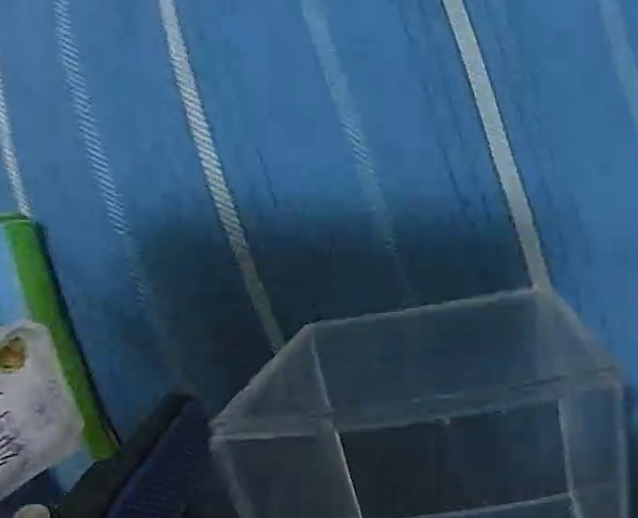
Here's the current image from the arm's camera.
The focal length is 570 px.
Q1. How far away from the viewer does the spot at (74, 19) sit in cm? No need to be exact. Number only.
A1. 12

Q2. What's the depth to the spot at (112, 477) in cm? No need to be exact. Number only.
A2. 9

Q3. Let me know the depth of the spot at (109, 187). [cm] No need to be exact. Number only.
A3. 13

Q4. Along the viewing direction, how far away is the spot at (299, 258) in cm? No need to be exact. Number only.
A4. 12

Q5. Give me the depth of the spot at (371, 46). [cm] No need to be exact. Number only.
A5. 11

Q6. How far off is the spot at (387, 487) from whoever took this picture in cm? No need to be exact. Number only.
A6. 13

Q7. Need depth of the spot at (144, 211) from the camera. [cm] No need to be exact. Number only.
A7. 13

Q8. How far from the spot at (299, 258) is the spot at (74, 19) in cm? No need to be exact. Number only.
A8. 8

